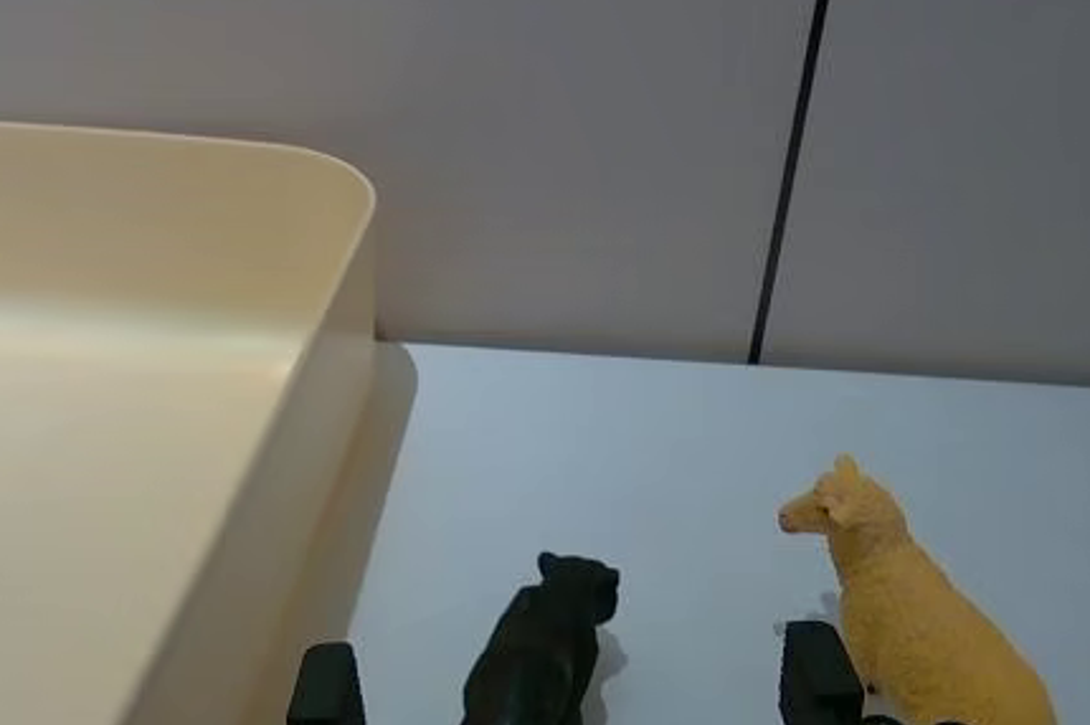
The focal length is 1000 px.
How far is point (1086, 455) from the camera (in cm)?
38.5
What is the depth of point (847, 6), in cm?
33.6
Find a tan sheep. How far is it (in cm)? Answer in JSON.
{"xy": [923, 647], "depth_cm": 22.6}
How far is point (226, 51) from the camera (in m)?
0.35
